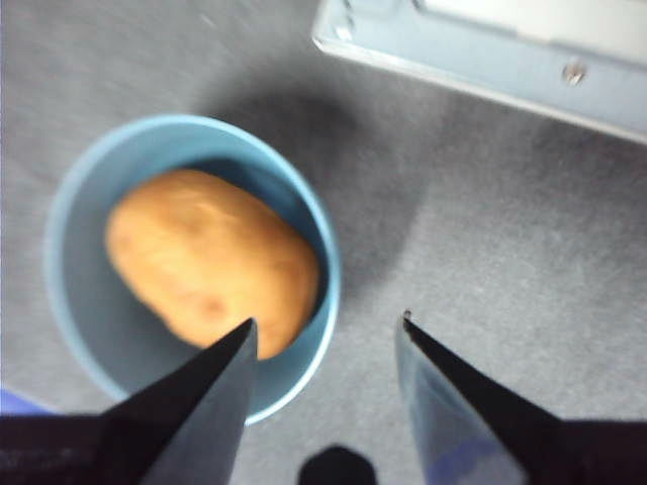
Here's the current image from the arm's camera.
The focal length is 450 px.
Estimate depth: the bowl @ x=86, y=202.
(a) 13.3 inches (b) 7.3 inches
b
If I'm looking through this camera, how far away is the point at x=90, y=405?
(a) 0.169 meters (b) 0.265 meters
b
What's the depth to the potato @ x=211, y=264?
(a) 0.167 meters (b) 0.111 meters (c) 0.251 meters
a
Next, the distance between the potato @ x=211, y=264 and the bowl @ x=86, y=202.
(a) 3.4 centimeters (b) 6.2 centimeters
b
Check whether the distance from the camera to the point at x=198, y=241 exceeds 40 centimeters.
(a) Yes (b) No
b
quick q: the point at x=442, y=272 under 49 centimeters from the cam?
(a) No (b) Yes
b
